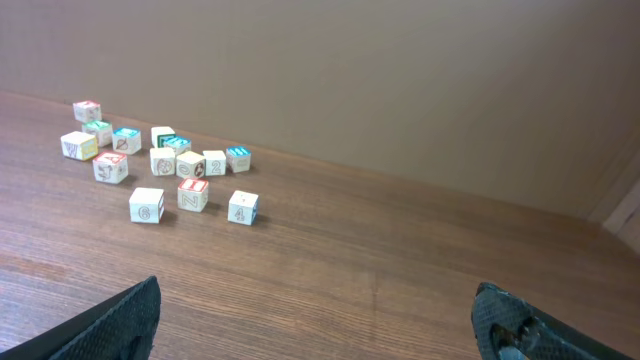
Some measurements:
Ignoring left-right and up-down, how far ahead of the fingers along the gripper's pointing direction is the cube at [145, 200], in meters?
0.247
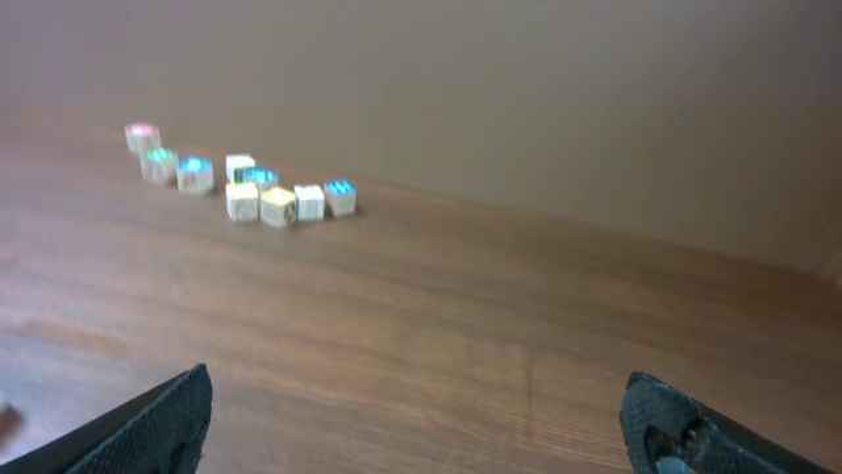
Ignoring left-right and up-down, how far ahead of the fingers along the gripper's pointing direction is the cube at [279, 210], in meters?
0.363
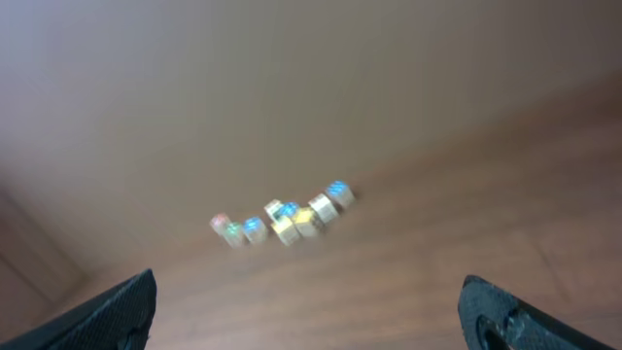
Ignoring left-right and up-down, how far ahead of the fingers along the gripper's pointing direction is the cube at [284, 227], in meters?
0.367
